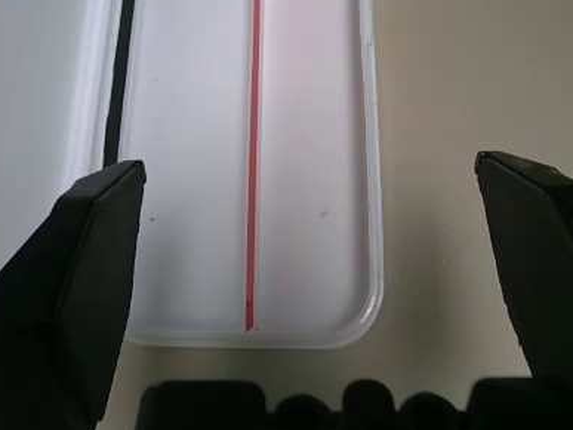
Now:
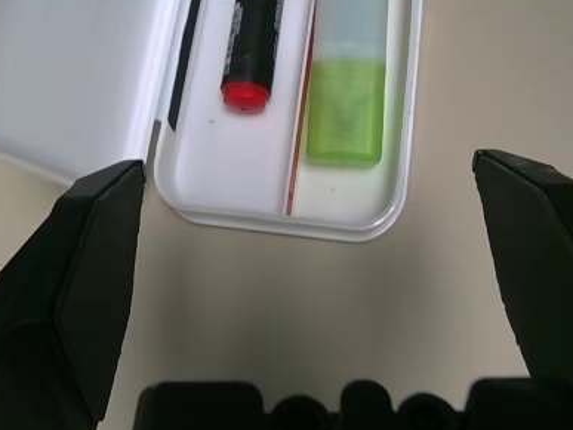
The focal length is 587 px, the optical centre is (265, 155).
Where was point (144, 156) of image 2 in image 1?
hidden
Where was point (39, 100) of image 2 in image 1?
out of view
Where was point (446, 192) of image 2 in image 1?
[431, 275]
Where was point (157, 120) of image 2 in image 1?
hidden
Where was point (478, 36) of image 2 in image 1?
[443, 87]
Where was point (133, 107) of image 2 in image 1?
hidden
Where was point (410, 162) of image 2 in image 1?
[386, 244]
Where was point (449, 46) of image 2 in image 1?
[412, 102]
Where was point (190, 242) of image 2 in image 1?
[140, 371]
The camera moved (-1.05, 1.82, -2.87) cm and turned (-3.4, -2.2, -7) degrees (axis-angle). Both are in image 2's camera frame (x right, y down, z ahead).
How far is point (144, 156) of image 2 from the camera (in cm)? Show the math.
Same point in image 1: hidden, so can't triangulate
Depth ≈ 20.7 cm
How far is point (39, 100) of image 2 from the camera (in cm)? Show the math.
Same point in image 1: out of view, so can't triangulate
Depth ≈ 17.1 cm
